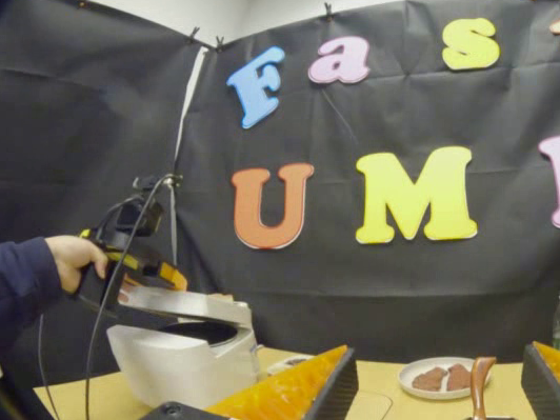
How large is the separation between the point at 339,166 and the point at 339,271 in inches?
14.18

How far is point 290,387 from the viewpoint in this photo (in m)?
0.120

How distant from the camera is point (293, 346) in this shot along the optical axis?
0.997 metres

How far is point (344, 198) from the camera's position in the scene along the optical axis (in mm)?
1005

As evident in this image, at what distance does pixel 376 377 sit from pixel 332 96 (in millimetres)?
984

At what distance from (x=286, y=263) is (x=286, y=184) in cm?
27.9

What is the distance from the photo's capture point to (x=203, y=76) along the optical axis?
140.9cm

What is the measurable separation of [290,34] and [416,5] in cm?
52.4

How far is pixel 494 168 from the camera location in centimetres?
77.3

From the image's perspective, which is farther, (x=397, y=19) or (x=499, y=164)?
(x=397, y=19)

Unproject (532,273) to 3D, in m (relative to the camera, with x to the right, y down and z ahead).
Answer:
(0.622, 0.190, 0.660)

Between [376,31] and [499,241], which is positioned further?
[376,31]

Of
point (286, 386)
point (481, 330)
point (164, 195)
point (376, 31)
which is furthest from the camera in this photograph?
point (164, 195)

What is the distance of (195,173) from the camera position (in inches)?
49.19

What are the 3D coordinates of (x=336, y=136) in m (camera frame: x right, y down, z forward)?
(0.171, -0.268, 1.060)

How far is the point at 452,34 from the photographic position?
36.49 inches

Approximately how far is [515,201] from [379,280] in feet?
1.500

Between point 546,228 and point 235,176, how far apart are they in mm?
995

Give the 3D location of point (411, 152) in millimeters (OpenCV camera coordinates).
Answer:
(377, -197, 923)

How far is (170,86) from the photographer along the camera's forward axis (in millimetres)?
1334

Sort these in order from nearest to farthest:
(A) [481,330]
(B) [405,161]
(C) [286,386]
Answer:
1. (C) [286,386]
2. (A) [481,330]
3. (B) [405,161]

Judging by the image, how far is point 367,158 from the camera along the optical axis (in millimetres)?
994
